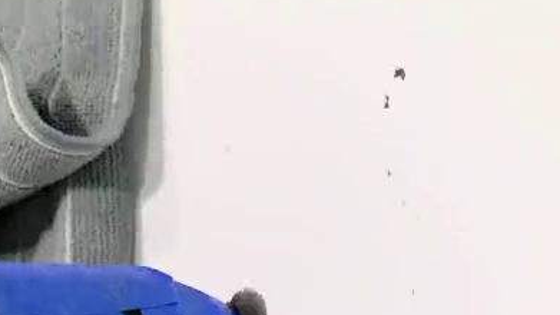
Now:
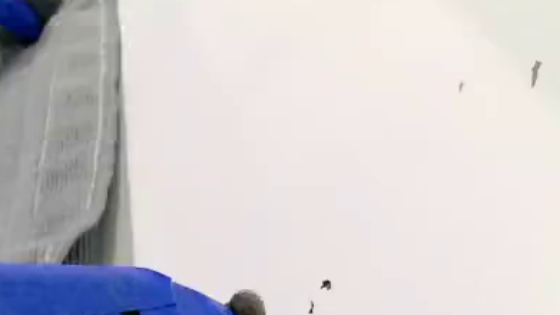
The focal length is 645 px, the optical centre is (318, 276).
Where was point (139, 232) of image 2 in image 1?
[181, 39]
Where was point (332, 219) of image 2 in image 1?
[399, 17]
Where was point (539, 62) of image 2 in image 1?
out of view
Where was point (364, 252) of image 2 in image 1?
[439, 55]
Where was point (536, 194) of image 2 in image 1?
out of view
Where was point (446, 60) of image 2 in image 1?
out of view
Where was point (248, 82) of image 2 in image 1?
out of view
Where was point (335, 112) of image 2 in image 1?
out of view
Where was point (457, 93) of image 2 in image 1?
out of view
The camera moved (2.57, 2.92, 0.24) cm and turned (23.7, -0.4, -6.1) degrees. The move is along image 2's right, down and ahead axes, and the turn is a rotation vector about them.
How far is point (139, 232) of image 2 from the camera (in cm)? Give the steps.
Same point in image 1: (181, 39)
Lens distortion: small
Corrected for the turn = (181, 39) rotated by (-23.7, 0.4, 6.1) degrees = (205, 303)
Disparity in y = 303 - 232 = 71 px
Pixels from centre = 303 - 276 = 27 px
Depth = (focal length · move down - pixels from centre · move ahead) / disparity = (645 · 2.92 - 27 · 0.24) / 71 = (1883.4 - 6.48) / 71 = 1876.92 / 71 = 26.4 cm
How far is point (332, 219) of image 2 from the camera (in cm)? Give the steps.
Same point in image 1: (399, 17)
Lens distortion: small
Corrected for the turn = (399, 17) rotated by (-23.7, 0.4, 6.1) degrees = (409, 305)
Disparity in y = 305 - 219 = 86 px
Pixels from centre = 305 - 276 = 29 px
Depth = (focal length · move down - pixels from centre · move ahead) / disparity = (645 · 2.92 - 29 · 0.24) / 86 = (1883.4 - 6.96) / 86 = 1876.44 / 86 = 21.8 cm
